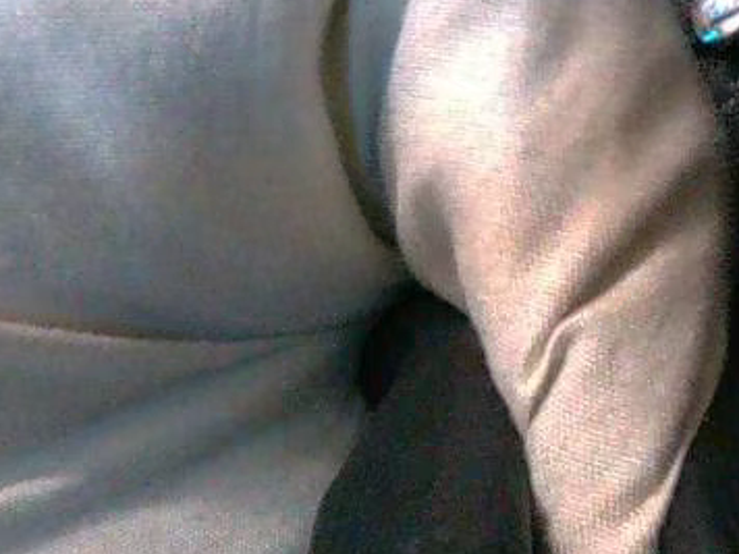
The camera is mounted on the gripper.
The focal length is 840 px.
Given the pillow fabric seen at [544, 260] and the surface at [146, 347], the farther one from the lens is the surface at [146, 347].
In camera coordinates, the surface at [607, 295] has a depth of 6 cm.
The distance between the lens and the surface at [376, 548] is 6 cm.
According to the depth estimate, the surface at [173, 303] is 8 cm from the camera.
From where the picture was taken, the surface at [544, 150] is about 6 cm away.
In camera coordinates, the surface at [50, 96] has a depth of 7 cm.
